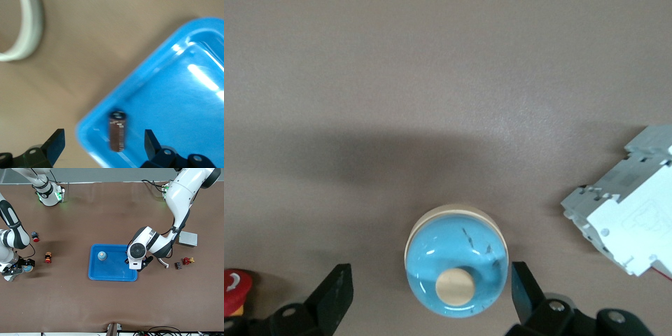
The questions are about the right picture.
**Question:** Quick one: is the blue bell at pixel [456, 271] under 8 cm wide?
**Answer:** Yes

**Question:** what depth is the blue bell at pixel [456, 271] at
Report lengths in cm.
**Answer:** 13.6 cm

